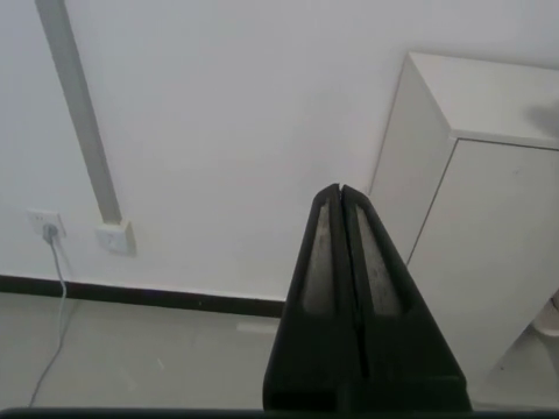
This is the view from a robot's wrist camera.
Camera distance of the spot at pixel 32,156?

29.4 inches.

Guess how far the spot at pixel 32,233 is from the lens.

34.8 inches.

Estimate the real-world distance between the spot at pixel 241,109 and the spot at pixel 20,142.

16.4 inches.

